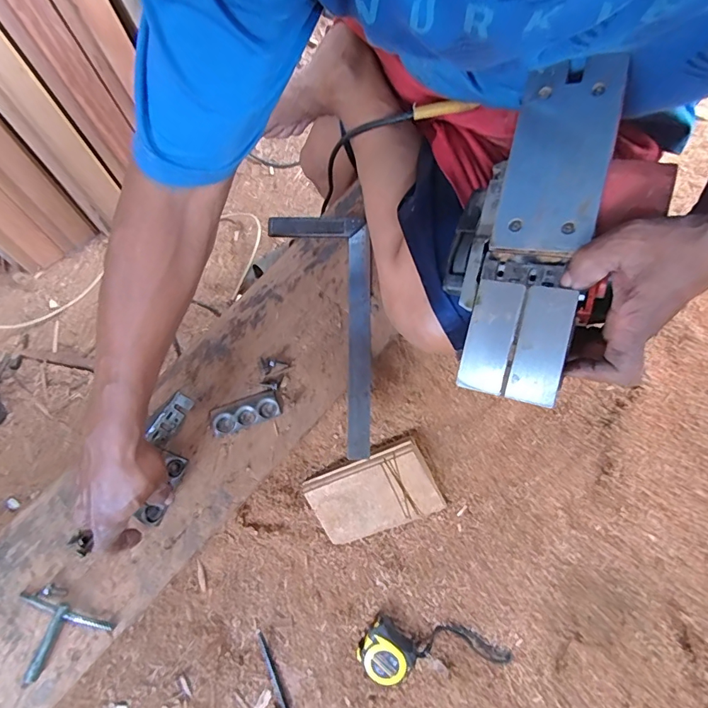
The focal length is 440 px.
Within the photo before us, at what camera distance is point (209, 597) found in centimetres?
65.3

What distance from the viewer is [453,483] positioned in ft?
1.849

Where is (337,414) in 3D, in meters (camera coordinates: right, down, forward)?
(-0.021, 0.079, 0.578)

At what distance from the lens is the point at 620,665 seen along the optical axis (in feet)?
1.694

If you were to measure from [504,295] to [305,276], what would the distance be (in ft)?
0.897

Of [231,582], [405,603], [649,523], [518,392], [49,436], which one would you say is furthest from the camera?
[49,436]

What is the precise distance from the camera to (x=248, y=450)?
0.514 meters

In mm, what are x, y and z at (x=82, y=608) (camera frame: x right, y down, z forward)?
(-289, 270, 475)

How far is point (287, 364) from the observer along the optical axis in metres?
0.531

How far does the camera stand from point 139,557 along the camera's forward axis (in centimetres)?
48.8

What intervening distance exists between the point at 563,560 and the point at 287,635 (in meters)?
0.389

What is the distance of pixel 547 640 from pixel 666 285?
1.594 ft

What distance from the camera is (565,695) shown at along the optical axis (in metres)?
0.526

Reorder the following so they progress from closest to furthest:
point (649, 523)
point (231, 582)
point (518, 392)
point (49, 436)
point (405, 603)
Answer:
point (518, 392)
point (649, 523)
point (405, 603)
point (231, 582)
point (49, 436)

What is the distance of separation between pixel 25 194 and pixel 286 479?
102.6 cm

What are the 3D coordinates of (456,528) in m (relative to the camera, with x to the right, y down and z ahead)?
(0.133, 0.225, 0.572)

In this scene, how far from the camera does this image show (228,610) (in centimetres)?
65.8

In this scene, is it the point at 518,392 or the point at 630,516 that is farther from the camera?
the point at 630,516

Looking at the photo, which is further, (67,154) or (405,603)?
(67,154)

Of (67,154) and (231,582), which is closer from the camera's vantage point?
(231,582)

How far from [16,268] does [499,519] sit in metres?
1.314

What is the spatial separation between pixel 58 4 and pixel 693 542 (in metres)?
1.413

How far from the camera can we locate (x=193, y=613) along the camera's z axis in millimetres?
652
